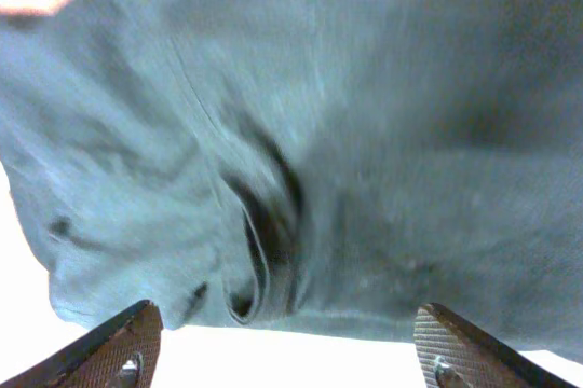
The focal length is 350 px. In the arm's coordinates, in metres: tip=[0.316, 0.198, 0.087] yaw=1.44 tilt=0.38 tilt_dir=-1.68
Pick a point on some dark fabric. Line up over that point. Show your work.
Dark fabric: pixel (301, 166)
Spot straight below the gripper: (357, 191)
Error right in the picture ≈ -0.028 m
Error up in the picture ≈ 0.009 m
Picture right, in the arm's axes = (cos(yaw), sin(yaw)) = (cos(1.44), sin(1.44)) = (0.130, 0.991)
Picture up, in the arm's axes = (-sin(yaw), cos(yaw)) = (-0.991, 0.130)
Move = error right × picture right + error up × picture up = -0.028 × (0.130, 0.991) + 0.009 × (-0.991, 0.130) = (-0.013, -0.027) m
New position = tip + move = (0.316, 0.198) + (-0.013, -0.027) = (0.303, 0.171) m
Distance to move = √((-0.013)² + (-0.027)²) = 0.030 m
Already lined up (within 0.02 m)? 0.030 ≥ 0.02, so no
